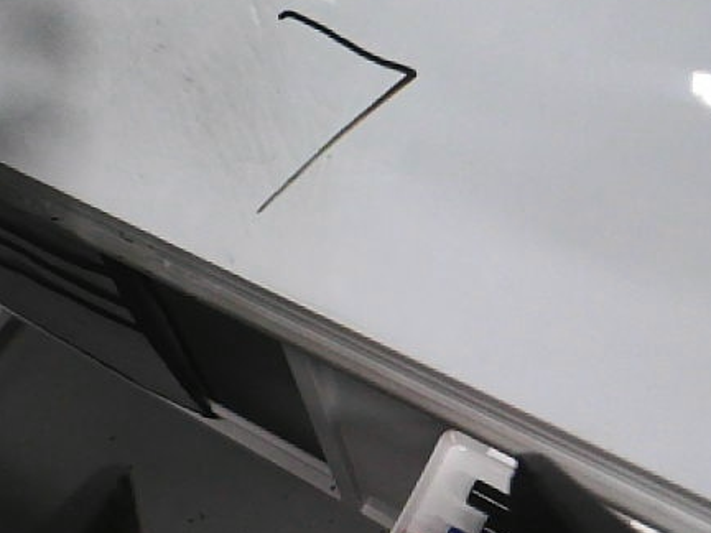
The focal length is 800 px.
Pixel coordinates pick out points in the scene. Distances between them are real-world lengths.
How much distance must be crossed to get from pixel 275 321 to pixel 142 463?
3.281 ft

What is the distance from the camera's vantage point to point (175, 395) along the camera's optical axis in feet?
2.58

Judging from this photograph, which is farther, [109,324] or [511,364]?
[109,324]

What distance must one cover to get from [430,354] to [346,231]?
0.06 m

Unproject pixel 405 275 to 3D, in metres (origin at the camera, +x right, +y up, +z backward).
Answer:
(0.020, -0.004, -0.330)

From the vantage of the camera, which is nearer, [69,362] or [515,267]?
[515,267]

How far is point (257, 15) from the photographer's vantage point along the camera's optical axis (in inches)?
13.16

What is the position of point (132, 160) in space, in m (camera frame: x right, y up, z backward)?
(-0.107, 0.051, -0.385)

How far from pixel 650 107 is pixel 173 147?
206 millimetres

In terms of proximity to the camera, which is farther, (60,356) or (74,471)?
(60,356)

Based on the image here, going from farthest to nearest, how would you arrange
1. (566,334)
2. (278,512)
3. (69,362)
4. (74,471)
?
(69,362) > (74,471) > (278,512) > (566,334)

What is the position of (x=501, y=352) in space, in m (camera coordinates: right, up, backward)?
(0.057, -0.034, -0.318)

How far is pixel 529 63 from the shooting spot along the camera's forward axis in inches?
11.31

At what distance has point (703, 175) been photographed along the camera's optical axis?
269mm

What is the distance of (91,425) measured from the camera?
4.313 ft

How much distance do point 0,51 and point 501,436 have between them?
1.007 ft

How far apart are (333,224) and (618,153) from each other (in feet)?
0.39

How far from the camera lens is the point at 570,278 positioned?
29.8 cm

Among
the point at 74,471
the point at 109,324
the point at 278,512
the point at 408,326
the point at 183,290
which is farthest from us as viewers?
the point at 74,471

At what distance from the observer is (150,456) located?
127.5cm

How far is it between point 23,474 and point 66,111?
3.447 feet

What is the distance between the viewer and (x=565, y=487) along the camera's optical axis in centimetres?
10.0

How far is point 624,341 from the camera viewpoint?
11.55 inches
